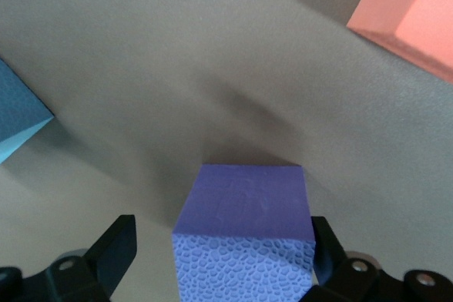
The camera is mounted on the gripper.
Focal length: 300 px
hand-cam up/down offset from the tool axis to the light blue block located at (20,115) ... 65 millimetres up.
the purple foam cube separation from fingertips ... 45 millimetres.
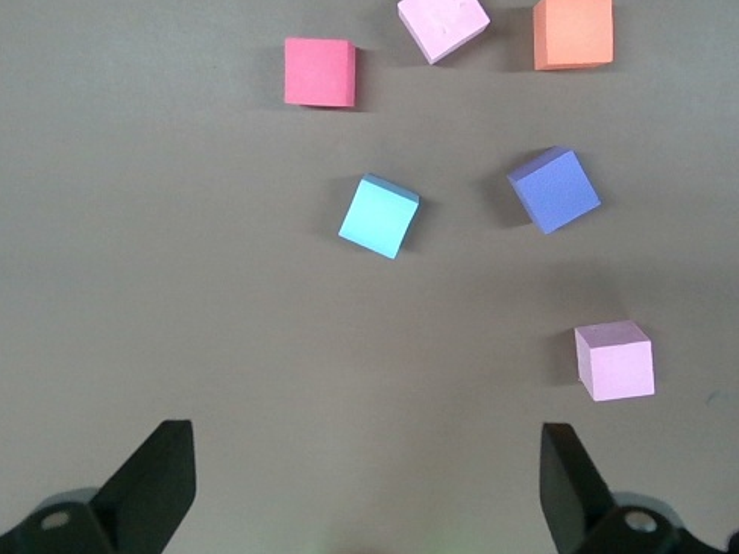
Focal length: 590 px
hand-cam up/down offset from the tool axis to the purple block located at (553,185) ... 73 millimetres up.
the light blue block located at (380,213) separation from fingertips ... 416 millimetres.
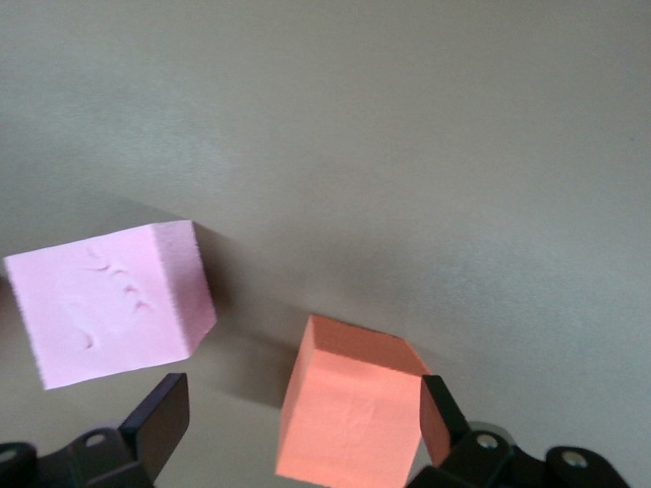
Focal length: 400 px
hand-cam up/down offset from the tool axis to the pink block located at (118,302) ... 39 millimetres up.
